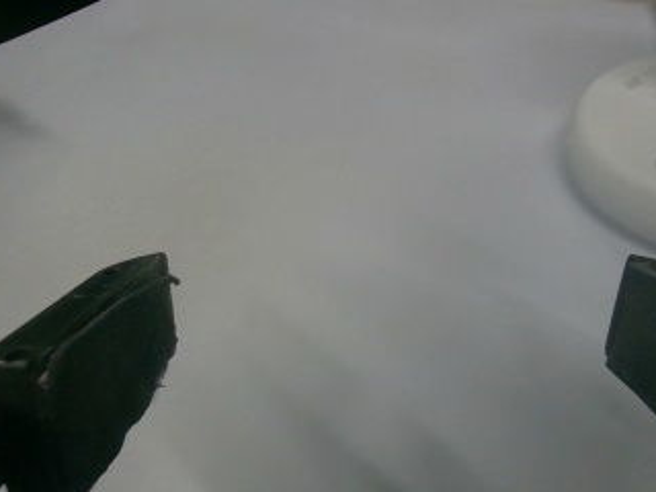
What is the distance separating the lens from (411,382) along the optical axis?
0.15 meters

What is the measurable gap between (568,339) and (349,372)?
0.08 meters

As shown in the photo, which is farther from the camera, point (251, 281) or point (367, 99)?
point (367, 99)

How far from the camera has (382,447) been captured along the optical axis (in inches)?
5.56

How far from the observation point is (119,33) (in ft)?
1.44

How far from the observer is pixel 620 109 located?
0.603ft

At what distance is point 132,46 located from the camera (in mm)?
412

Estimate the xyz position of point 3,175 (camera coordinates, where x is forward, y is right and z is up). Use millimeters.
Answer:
(302, -216, 47)

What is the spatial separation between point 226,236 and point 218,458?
0.10m

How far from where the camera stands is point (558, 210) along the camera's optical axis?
0.629 ft

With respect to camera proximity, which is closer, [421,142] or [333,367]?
[333,367]

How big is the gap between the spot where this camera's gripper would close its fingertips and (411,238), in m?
0.09

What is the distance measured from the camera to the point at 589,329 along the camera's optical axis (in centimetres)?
15.4

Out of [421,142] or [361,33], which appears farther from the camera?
[361,33]

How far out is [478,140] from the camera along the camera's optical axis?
23.4 cm

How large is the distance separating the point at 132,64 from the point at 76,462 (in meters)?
0.39

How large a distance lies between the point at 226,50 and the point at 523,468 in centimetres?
35.9

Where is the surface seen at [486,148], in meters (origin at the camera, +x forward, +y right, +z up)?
(0.228, 0.083, 0.051)

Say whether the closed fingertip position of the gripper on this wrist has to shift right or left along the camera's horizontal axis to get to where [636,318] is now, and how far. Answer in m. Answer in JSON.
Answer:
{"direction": "right", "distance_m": 0.043}

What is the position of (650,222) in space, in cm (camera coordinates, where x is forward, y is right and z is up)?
(16.0, 12.0, 0.9)

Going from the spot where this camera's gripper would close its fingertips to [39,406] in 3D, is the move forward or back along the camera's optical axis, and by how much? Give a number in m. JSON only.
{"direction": "back", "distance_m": 0.057}

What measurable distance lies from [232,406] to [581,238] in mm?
153

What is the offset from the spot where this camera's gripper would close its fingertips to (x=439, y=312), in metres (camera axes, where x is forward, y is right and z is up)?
(0.058, 0.030, -0.019)

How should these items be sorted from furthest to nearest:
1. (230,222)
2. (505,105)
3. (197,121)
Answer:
(197,121) > (505,105) > (230,222)

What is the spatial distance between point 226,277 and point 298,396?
69mm

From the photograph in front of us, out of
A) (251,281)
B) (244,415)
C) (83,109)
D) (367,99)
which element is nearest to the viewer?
(244,415)

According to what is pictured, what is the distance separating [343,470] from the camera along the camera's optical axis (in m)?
0.14
